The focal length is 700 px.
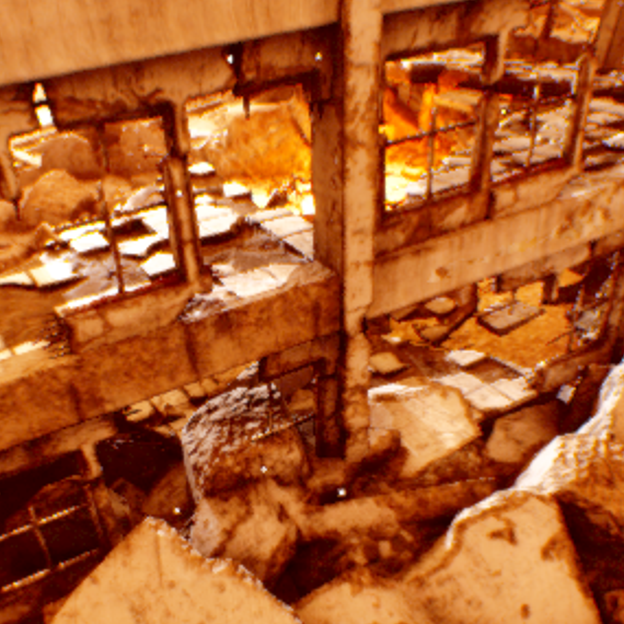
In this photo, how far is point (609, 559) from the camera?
818 centimetres

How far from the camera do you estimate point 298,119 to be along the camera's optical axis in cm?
2136

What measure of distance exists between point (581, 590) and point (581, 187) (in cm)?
492

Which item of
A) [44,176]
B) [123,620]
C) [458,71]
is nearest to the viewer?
[123,620]

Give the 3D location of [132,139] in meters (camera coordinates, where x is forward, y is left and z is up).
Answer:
(21.67, 5.46, 5.02)

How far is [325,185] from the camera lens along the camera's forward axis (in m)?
7.38

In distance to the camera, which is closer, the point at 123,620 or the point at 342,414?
the point at 123,620

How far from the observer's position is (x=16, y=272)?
26.9 feet

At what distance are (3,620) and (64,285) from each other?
3.80 metres

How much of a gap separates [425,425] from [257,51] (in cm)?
564

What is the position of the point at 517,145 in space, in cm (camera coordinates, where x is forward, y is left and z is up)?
(1125, -299, 235)

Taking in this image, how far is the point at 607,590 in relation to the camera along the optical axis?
26.3ft

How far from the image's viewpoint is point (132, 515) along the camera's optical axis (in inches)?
332

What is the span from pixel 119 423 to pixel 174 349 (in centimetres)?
390

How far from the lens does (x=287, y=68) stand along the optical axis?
6.50 meters

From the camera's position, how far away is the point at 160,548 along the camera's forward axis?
6.80 m

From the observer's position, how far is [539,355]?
1241 cm

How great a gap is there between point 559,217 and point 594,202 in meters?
0.58

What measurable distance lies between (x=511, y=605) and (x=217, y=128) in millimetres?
17516

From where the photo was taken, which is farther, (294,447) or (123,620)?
(294,447)

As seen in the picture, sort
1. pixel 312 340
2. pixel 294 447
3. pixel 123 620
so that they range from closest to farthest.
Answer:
1. pixel 123 620
2. pixel 312 340
3. pixel 294 447

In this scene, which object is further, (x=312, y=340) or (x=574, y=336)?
(x=574, y=336)

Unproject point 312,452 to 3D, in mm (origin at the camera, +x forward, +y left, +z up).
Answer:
(8879, 17, -1839)
